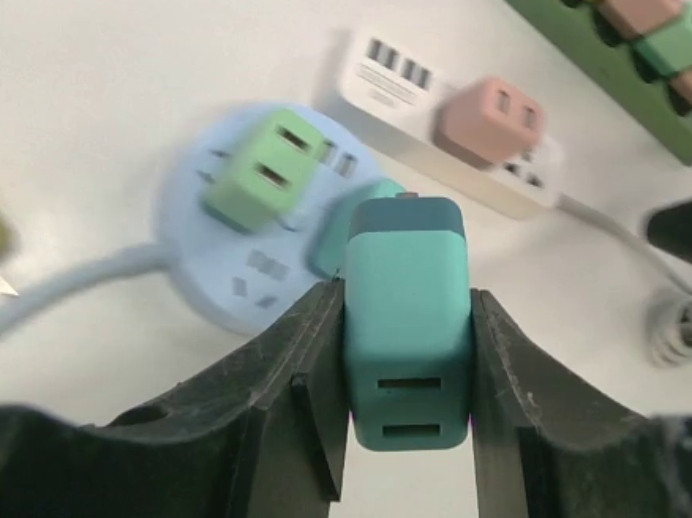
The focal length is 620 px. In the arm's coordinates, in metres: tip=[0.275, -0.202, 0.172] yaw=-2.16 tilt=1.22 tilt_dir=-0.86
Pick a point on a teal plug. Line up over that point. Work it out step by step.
Teal plug: pixel (409, 340)
Spot straight below the gripper: (218, 331)
Offset right in the picture ≈ -0.015 m (as if seen from straight overhead; perspective puts the point's pixel right of the landing spot)
Offset up in the picture ≈ -0.012 m
Picture right, in the arm's axes = (cos(yaw), sin(yaw)) = (cos(-2.16), sin(-2.16)) = (-0.556, -0.831)
Picture up, in the arm's axes = (-sin(yaw), cos(yaw)) = (0.831, -0.556)
Move = offset right × picture right + offset up × picture up = -0.015 × (-0.556, -0.831) + (-0.012) × (0.831, -0.556) = (-0.002, 0.019) m
Goal = tip + move = (0.275, -0.202) + (-0.002, 0.019) = (0.273, -0.183) m
Length of the move = √((-0.002)² + 0.019²) = 0.019 m
Already lined up (within 0.02 m)? 0.019 < 0.02, so yes
